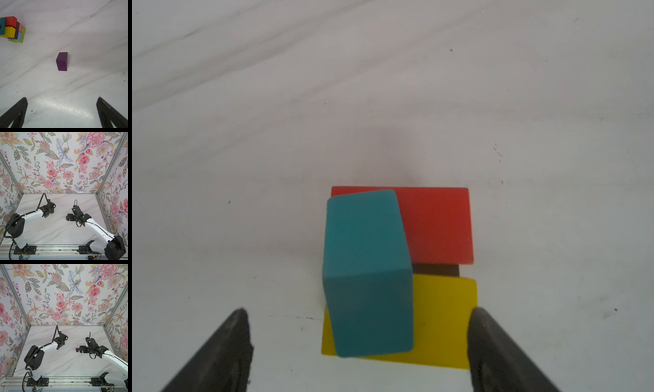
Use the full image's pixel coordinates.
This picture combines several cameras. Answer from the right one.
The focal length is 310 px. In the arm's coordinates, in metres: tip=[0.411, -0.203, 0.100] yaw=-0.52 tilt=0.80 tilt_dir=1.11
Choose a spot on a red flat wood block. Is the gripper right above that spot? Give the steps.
Red flat wood block: pixel (442, 224)
Going straight down, the gripper lands at: (360, 321)
Gap right in the picture ≈ 0.034 m
Gap up in the picture ≈ 0.032 m
Picture right, in the arm's axes = (cos(yaw), sin(yaw)) = (cos(-0.52), sin(-0.52)) = (0.868, -0.497)
Picture up, in the arm's axes = (-sin(yaw), cos(yaw)) = (0.497, 0.868)
Move = gap right × picture right + gap up × picture up = 0.034 × (0.868, -0.497) + 0.032 × (0.497, 0.868) = (0.045, 0.011) m
Goal = tip + move = (0.411, -0.203) + (0.045, 0.011) = (0.456, -0.192) m
Distance to move = √(0.045² + 0.011²) = 0.046 m
Lined up (within 0.02 m)? 0.046 ≥ 0.02, so no
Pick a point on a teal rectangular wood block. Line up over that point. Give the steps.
Teal rectangular wood block: pixel (367, 272)
Going straight down, the gripper lands at: (360, 321)
Gap right in the picture ≈ 0.003 m
Gap up in the picture ≈ 0.015 m
Picture right, in the arm's axes = (cos(yaw), sin(yaw)) = (cos(-0.52), sin(-0.52)) = (0.868, -0.497)
Picture up, in the arm's axes = (-sin(yaw), cos(yaw)) = (0.497, 0.868)
Move = gap right × picture right + gap up × picture up = 0.003 × (0.868, -0.497) + 0.015 × (0.497, 0.868) = (0.010, 0.012) m
Goal = tip + move = (0.411, -0.203) + (0.010, 0.012) = (0.421, -0.191) m
Distance to move = √(0.010² + 0.012²) = 0.016 m
Lined up to begin with (within 0.02 m)? 0.016 < 0.02, so yes
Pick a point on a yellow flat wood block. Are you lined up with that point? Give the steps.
Yellow flat wood block: pixel (447, 321)
Going straight down, the gripper lands at: (360, 321)
Gap right in the picture ≈ 0.033 m
Gap up in the picture ≈ -0.003 m
Picture right, in the arm's axes = (cos(yaw), sin(yaw)) = (cos(-0.52), sin(-0.52)) = (0.868, -0.497)
Picture up, in the arm's axes = (-sin(yaw), cos(yaw)) = (0.497, 0.868)
Move = gap right × picture right + gap up × picture up = 0.033 × (0.868, -0.497) + (-0.003) × (0.497, 0.868) = (0.027, -0.019) m
Goal = tip + move = (0.411, -0.203) + (0.027, -0.019) = (0.438, -0.222) m
Distance to move = √(0.027² + (-0.019)²) = 0.033 m
Lined up (within 0.02 m)? 0.033 ≥ 0.02, so no
